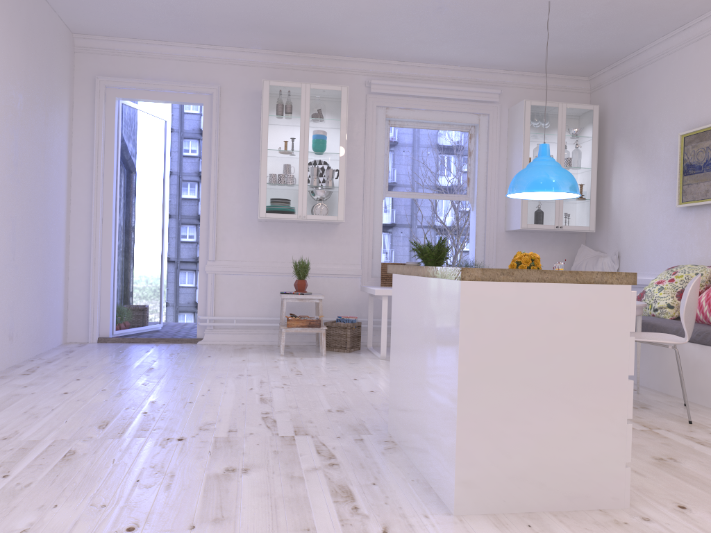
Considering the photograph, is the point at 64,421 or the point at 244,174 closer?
the point at 64,421

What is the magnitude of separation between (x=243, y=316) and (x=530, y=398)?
4.40 metres

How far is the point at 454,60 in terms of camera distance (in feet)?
20.5

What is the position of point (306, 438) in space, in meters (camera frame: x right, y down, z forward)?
(-0.23, 0.82, 2.95)

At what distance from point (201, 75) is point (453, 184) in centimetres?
282

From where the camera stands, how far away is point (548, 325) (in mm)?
2137

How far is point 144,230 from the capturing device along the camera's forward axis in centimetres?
667

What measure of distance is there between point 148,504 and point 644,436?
7.96 ft

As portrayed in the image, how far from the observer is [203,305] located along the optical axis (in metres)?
6.16

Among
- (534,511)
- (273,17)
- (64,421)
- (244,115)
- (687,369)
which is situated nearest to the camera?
(534,511)

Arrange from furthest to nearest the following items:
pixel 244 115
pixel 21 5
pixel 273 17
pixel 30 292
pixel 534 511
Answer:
1. pixel 244 115
2. pixel 273 17
3. pixel 30 292
4. pixel 21 5
5. pixel 534 511

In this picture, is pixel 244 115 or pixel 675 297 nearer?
pixel 675 297

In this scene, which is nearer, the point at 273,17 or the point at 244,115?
the point at 273,17

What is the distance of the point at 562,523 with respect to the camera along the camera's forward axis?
205 cm

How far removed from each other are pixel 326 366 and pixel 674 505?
3.10 metres

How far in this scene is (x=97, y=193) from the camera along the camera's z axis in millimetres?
5913

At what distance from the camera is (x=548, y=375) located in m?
2.14

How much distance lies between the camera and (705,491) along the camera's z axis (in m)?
2.39

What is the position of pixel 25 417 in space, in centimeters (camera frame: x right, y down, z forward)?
(-170, 78, 317)

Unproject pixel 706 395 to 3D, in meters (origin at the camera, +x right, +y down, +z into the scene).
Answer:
(2.22, 0.82, 3.90)

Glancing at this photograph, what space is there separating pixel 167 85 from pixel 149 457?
4.38 m

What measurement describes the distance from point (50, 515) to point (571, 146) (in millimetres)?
5738

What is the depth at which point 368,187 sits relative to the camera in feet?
20.9
